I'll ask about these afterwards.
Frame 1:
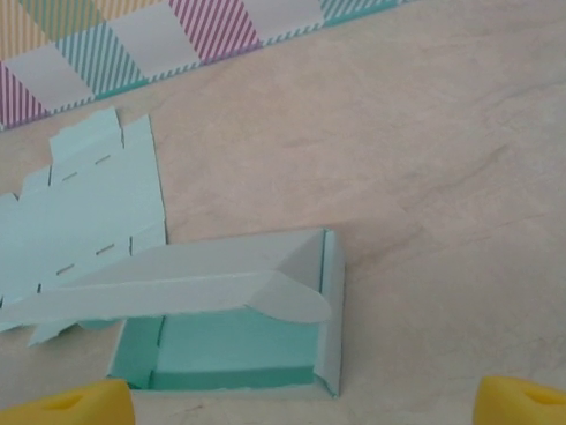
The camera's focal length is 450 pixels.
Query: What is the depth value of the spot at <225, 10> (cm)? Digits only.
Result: 56.8
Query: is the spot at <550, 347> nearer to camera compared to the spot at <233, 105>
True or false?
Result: True.
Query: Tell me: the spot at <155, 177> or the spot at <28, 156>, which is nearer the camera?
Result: spot at <155, 177>
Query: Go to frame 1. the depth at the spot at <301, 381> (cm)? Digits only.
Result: 28.9
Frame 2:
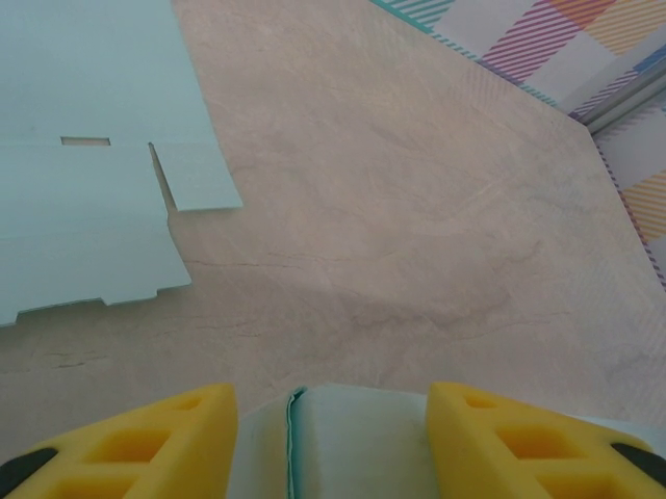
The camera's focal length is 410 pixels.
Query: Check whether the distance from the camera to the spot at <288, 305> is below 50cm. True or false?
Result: True.
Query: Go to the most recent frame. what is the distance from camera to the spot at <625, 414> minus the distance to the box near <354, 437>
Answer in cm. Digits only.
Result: 23.8
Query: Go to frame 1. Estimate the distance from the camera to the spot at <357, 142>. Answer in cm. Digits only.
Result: 40.7
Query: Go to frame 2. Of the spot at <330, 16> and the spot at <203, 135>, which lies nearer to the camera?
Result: spot at <203, 135>
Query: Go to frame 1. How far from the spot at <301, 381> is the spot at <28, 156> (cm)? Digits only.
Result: 51.1
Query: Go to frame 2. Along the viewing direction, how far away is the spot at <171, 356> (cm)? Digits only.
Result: 17.1
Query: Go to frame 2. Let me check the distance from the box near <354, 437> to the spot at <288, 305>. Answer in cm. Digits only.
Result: 12.4
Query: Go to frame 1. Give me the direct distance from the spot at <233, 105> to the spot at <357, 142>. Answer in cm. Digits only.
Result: 17.1
